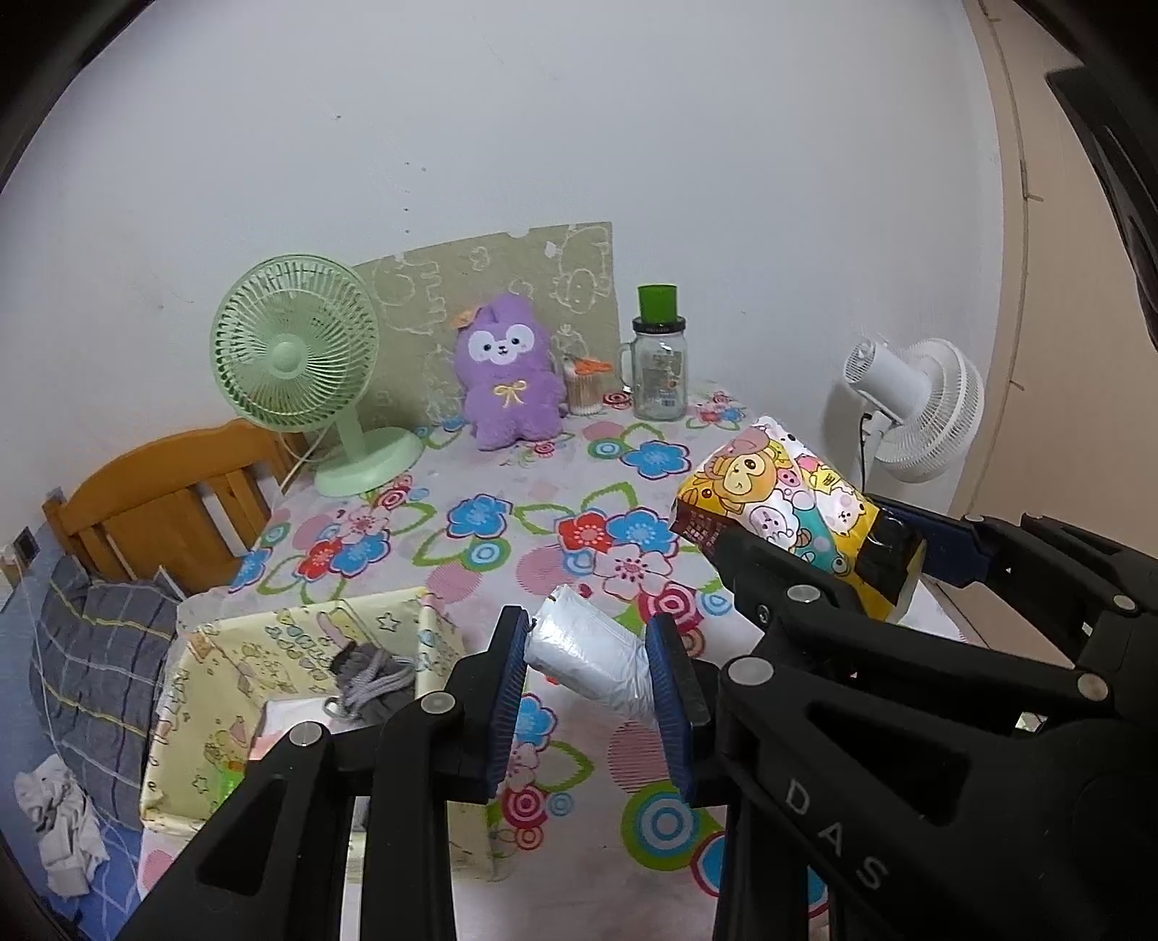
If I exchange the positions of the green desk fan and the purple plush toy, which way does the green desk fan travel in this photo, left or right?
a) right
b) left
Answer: a
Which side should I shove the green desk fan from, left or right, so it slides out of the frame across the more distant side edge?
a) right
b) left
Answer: b
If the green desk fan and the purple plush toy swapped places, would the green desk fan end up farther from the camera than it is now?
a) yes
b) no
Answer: a
